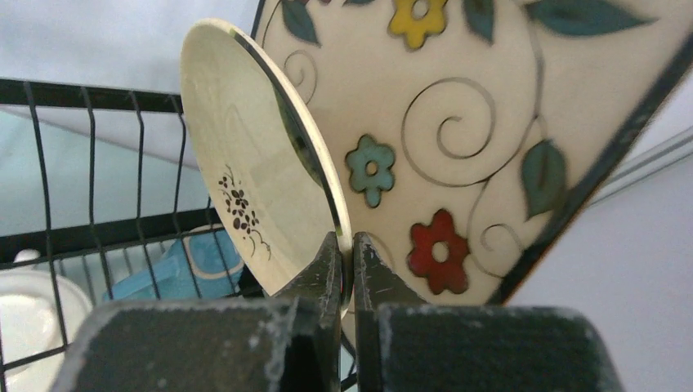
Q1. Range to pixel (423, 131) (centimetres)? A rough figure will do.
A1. 17cm.

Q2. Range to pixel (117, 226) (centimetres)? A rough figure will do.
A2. 34cm.

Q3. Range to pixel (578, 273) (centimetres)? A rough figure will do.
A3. 60cm.

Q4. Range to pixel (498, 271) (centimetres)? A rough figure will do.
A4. 14cm.

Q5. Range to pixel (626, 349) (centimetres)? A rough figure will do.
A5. 51cm.

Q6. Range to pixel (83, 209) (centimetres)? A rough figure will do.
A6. 39cm.

